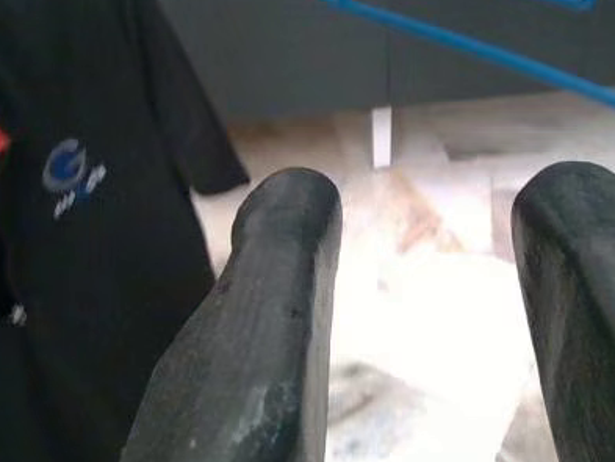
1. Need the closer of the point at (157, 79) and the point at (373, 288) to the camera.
It looks like the point at (157, 79) is nearer.
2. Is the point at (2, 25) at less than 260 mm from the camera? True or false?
false
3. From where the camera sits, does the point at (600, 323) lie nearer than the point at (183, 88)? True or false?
true
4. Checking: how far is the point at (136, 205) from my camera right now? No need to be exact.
Depth: 522 mm.
